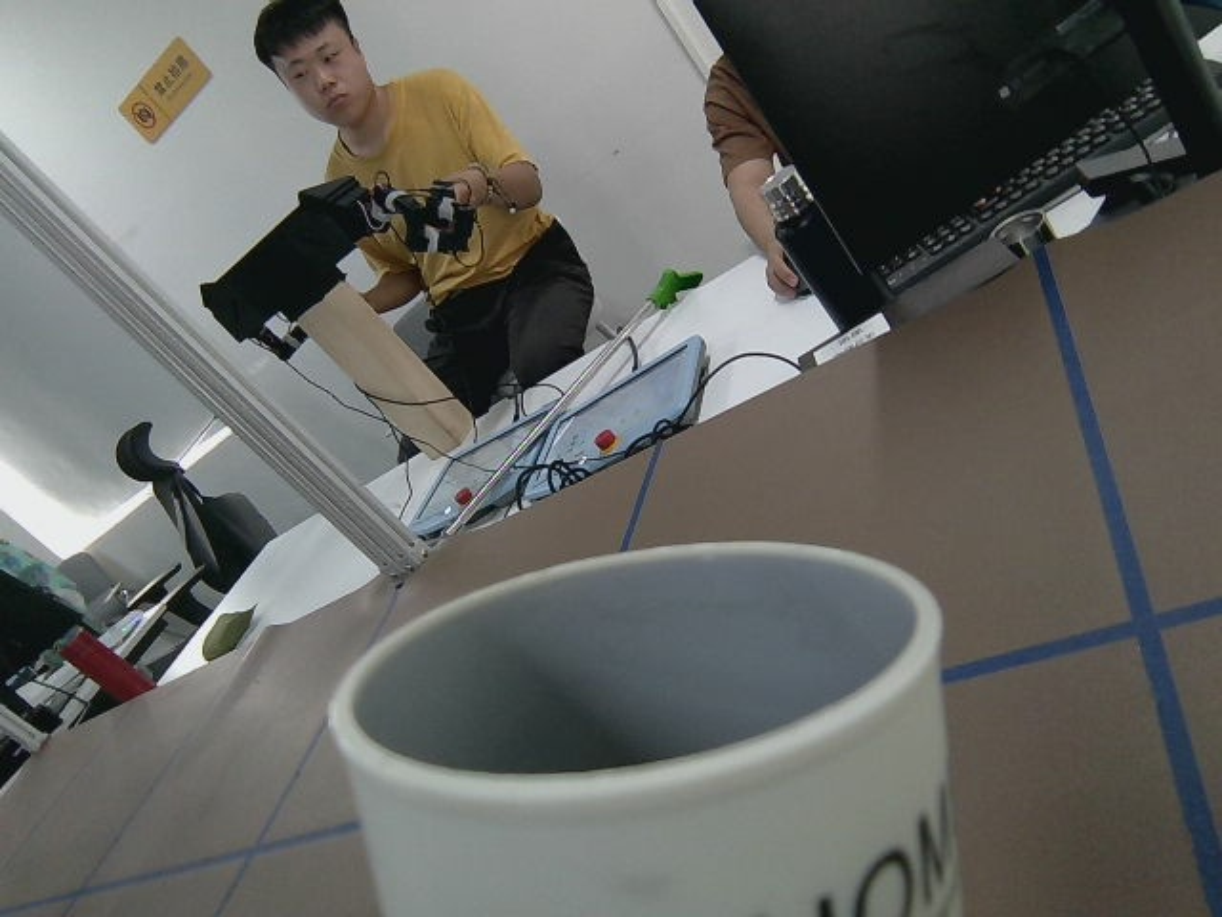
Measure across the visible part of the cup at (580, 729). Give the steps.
Real size ~ 7.9 cm
Edges: (333, 729), (944, 729)
Size in the image = 944 - 333 = 611 px
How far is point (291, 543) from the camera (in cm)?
214.5
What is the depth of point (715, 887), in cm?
9.2
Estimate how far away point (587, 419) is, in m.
1.360
